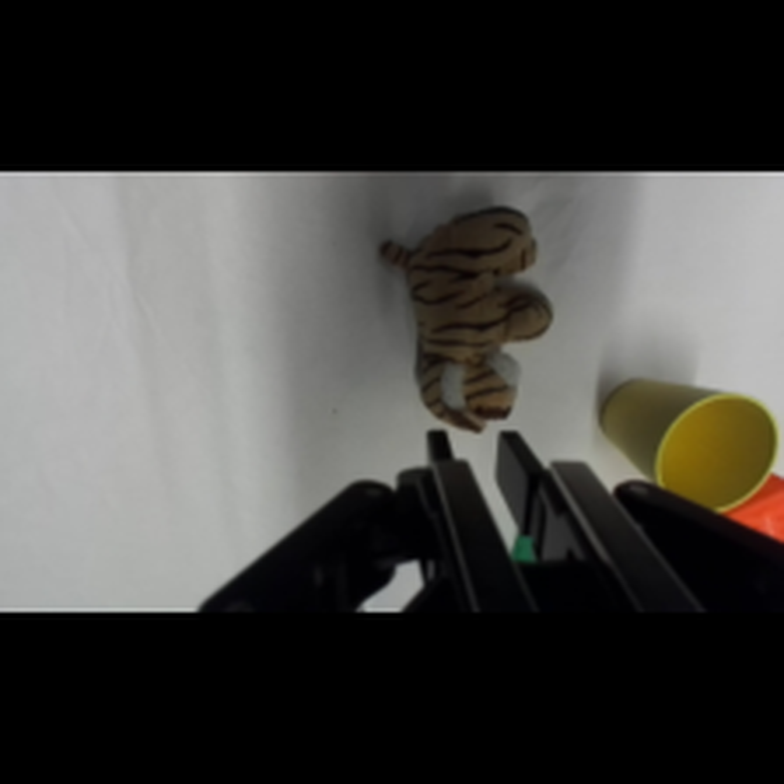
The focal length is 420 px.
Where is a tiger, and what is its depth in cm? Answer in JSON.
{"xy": [477, 334], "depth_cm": 26.3}
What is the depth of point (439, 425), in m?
0.325
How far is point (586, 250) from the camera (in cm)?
30.6
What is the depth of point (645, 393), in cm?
29.3
